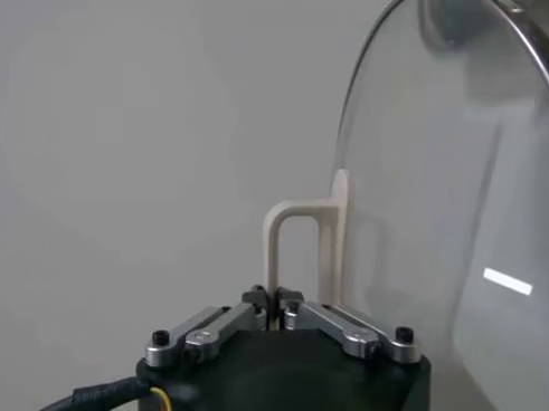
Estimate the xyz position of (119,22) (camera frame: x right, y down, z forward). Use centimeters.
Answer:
(-23.3, -27.3, 53.5)

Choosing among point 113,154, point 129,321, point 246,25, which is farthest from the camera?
point 129,321

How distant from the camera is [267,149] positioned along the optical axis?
57.2 centimetres

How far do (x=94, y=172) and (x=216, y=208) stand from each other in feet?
0.69

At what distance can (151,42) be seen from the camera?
1.773 ft

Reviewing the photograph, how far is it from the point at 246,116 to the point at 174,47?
0.484 ft

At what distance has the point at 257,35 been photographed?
534mm

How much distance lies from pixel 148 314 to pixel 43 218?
0.25 m

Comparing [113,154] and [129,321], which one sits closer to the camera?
[113,154]

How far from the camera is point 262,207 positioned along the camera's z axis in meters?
0.59

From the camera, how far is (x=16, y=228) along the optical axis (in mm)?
612

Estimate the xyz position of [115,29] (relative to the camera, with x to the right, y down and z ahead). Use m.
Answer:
(-0.239, -0.265, 0.538)

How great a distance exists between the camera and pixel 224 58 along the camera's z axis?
54.3cm

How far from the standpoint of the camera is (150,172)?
0.59m

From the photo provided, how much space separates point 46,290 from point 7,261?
3.38 inches

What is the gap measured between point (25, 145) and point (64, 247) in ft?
0.60

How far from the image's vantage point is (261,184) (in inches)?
23.03

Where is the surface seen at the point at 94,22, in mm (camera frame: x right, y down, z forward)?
(-272, -275, 536)

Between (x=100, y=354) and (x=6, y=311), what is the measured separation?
0.19 meters

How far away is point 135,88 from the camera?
0.56 meters

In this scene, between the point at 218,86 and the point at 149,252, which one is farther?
the point at 149,252

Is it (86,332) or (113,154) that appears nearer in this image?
(113,154)

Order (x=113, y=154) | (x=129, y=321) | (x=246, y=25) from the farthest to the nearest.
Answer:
(x=129, y=321)
(x=113, y=154)
(x=246, y=25)
